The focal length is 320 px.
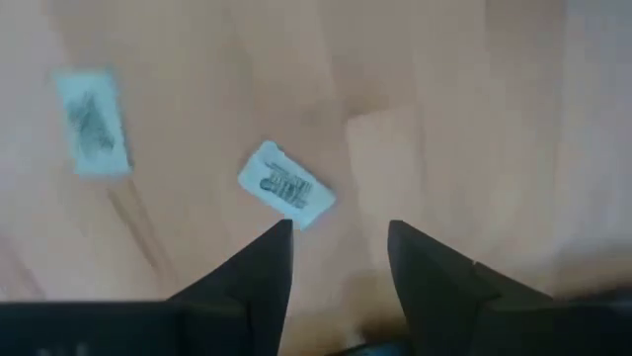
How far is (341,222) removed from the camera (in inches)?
8.46

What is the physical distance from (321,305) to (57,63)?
0.732 ft

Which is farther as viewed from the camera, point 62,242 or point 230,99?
point 62,242

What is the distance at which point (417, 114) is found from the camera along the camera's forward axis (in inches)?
7.52

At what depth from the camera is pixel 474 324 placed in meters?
0.064

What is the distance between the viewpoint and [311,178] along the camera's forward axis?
202mm

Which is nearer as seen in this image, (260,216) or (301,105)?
(301,105)

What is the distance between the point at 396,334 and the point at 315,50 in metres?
0.220

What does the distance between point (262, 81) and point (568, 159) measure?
20.3cm

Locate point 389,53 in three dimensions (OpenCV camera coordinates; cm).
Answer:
(4.2, -6.9, 17.8)

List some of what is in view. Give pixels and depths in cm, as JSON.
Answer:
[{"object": "sachet", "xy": [286, 193], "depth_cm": 20.4}]

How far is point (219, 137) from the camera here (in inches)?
7.45

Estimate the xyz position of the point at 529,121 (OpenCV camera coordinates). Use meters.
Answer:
(0.134, -0.035, 0.197)

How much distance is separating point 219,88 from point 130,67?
4.8 cm

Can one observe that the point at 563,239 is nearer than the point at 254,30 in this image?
No

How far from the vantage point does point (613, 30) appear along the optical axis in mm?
180

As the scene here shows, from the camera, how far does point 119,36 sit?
167mm

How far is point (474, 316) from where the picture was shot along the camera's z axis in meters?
0.064
